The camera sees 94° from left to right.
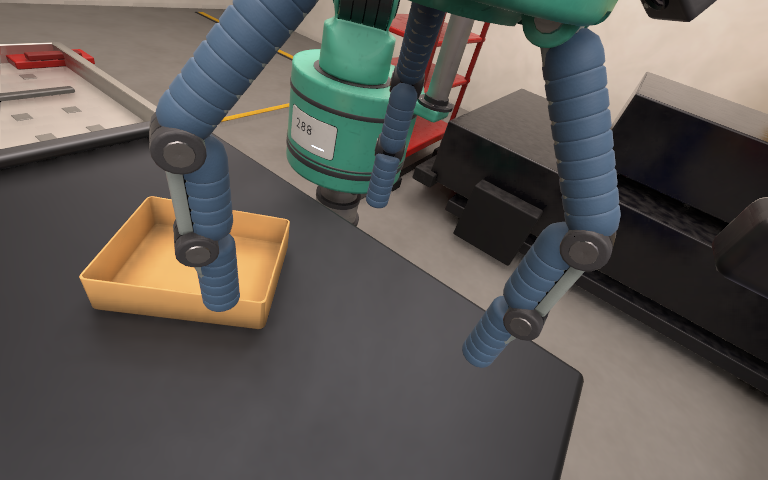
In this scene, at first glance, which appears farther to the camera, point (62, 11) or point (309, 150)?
point (62, 11)

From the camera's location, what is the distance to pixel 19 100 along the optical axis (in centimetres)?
205.1

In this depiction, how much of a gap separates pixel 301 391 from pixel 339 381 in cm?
5.0

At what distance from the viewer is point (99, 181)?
2.147 feet

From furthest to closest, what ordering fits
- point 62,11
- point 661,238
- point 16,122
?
1. point 62,11
2. point 16,122
3. point 661,238

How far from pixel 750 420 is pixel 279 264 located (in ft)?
7.652

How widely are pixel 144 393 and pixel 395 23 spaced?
2241 millimetres

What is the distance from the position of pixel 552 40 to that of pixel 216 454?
0.457m

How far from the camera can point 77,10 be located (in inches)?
146.68

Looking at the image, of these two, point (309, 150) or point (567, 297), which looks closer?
point (309, 150)

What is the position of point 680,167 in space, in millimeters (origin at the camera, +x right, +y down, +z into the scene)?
(1391, -340, 1699)

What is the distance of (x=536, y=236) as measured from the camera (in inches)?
85.46

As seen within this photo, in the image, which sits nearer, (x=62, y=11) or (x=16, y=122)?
(x=16, y=122)

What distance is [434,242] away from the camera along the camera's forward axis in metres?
2.161

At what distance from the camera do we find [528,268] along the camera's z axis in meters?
0.135

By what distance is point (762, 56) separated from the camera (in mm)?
2749

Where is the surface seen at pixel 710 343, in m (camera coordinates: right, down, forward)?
(1.616, 0.512, 1.793)

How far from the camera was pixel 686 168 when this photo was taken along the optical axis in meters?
1.688

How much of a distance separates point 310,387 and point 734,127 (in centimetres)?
208.9

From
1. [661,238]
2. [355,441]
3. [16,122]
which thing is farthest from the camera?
[16,122]

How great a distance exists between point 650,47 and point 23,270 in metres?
4.138

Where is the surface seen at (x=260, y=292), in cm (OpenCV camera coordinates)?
(-18.7, 7.9, 54.8)

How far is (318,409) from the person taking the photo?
0.441 metres
